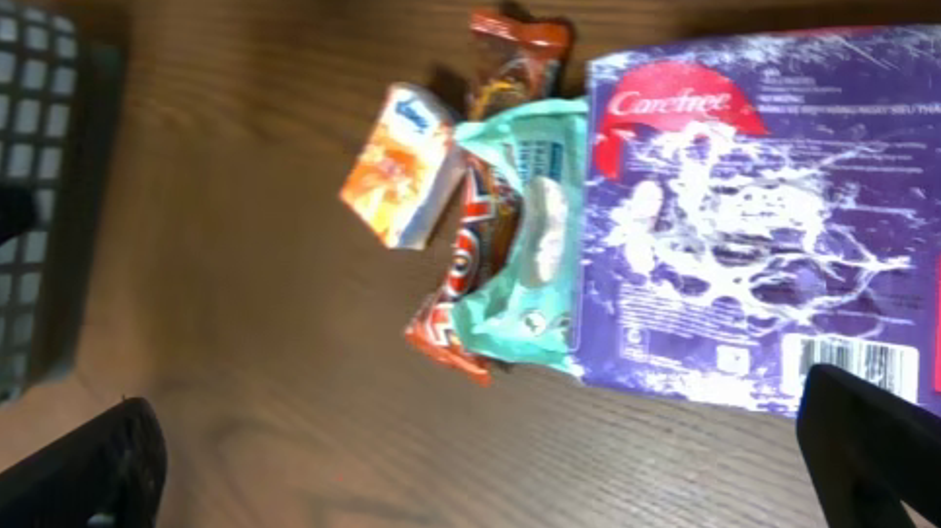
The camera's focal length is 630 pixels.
For the fingertips to be even with the barcode, the arm must advance seven centimetres.
The gap between the jaw tips and the green packet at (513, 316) is about seventeen centimetres.
The off-center distance of the barcode from the gripper centerline is twelve centimetres to the right.
